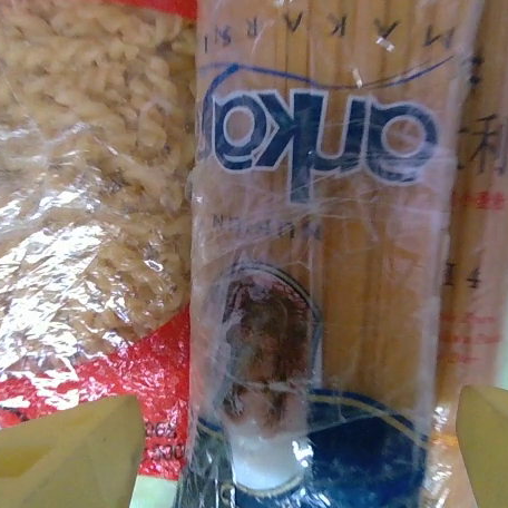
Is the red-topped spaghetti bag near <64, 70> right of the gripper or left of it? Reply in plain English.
With the gripper as reference, the red-topped spaghetti bag near <64, 70> sits to the left.
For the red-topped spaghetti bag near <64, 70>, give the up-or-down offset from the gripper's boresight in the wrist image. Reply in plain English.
In the wrist camera image, the vertical offset of the red-topped spaghetti bag near <64, 70> from the gripper's pointing line is 6.6 centimetres up.
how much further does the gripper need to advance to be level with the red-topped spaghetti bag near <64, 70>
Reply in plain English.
Measured along the approach axis, the fingertips are short of the red-topped spaghetti bag near <64, 70> by 5.0 centimetres.
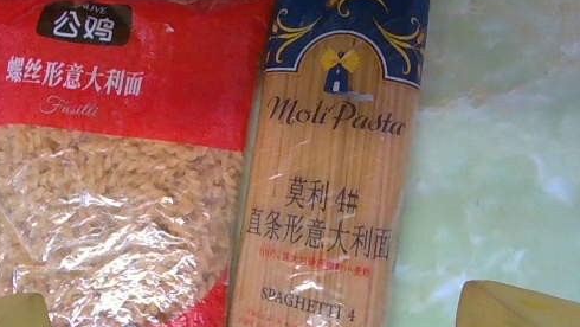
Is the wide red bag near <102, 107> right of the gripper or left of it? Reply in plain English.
With the gripper as reference, the wide red bag near <102, 107> sits to the left.
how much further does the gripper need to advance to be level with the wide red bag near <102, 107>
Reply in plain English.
Measured along the approach axis, the fingertips are short of the wide red bag near <102, 107> by 15.0 centimetres.
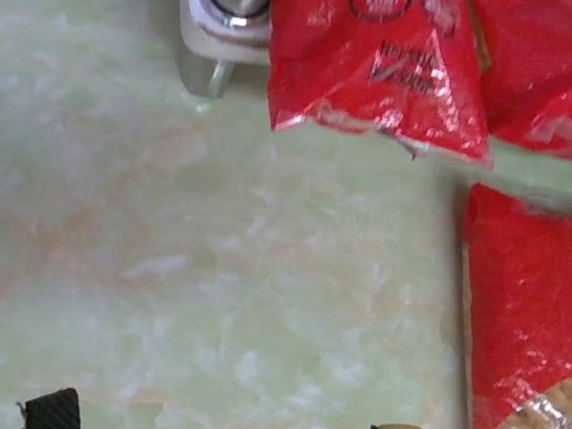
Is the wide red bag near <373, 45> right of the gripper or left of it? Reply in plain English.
With the gripper as reference, the wide red bag near <373, 45> sits to the right.
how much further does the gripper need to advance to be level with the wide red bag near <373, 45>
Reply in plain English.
Measured along the approach axis, the fingertips are short of the wide red bag near <373, 45> by 11.7 centimetres.
